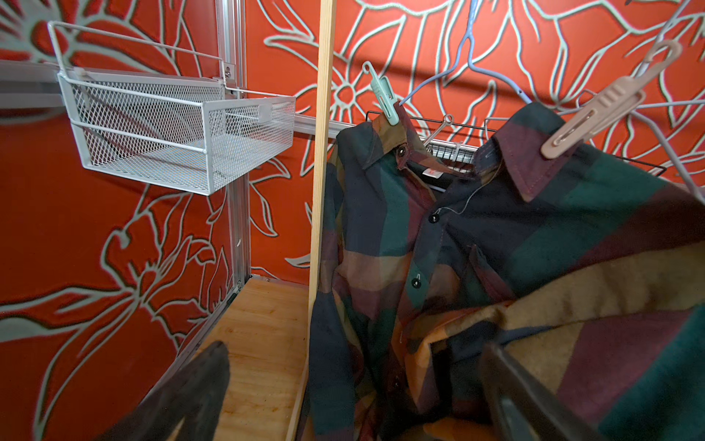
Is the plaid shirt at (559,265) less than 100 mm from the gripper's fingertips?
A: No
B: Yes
A
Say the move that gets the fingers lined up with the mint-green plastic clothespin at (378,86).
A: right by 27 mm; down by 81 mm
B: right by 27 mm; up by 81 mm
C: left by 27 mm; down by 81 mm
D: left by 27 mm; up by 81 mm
B
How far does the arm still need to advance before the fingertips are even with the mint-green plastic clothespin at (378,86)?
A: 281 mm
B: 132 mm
A
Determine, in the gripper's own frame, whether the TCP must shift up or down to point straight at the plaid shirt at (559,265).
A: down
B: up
A
